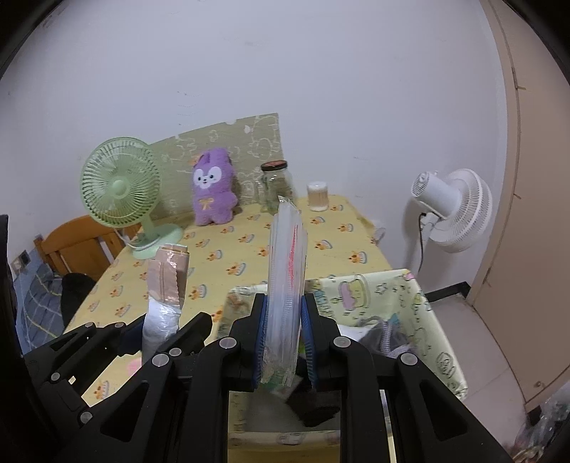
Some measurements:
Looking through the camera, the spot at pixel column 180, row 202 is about 26.8 inches away.
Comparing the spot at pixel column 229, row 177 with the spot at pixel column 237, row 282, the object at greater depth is the spot at pixel column 229, row 177.
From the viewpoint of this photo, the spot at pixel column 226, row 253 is 18.5 inches away.
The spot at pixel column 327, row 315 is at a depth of 9.1 inches.
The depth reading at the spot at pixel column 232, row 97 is 20.5 inches.
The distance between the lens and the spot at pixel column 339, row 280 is 8.4 inches.
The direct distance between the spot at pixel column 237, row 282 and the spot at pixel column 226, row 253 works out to 4.4 inches.
